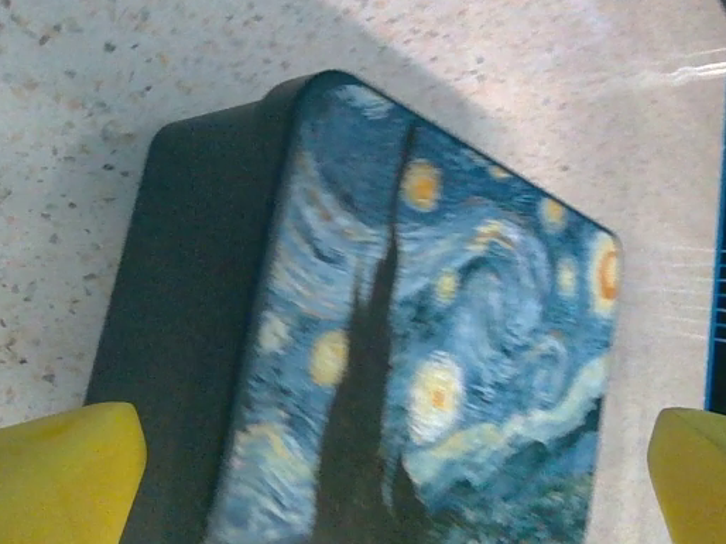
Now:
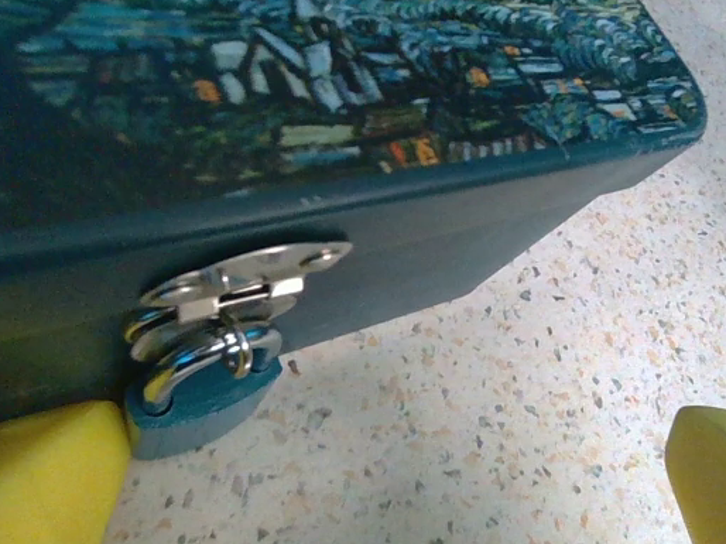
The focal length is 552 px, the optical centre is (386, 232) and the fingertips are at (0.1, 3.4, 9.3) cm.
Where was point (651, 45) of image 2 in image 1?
[583, 509]
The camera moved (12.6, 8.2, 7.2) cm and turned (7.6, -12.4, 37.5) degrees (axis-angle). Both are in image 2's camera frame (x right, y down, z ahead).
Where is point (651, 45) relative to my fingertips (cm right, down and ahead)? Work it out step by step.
In image 1: (583, 509)
Lens distortion: small
With the camera's turn undone = (583, 509) rotated by (-7.6, 12.4, -37.5) degrees = (934, 386)
Disparity in y = 386 - 45 = 341 px
Pixels from centre = 386 - 232 = 154 px
Depth = (focal length × move down - pixels from centre × move ahead) / disparity = (552 × 8.2 - 154 × 7.2) / 341 = (4526.4 - 1108.8) / 341 = 3417.6 / 341 = 10.0 cm
Right of the camera = (x - centre x) × depth / focal length = (651 - 386) × 10.0 / 552 = 4.8 cm
Down from the camera = (y - centre y) × depth / focal length = (45 - 232) × 10.0 / 552 = -3.4 cm
Offset = (right, down, depth) - fingertips = (4.8, -3.4, 10.0) - (0.1, 3.4, 9.3) = (4.7, -6.8, 0.7) cm
Between the fingers? no
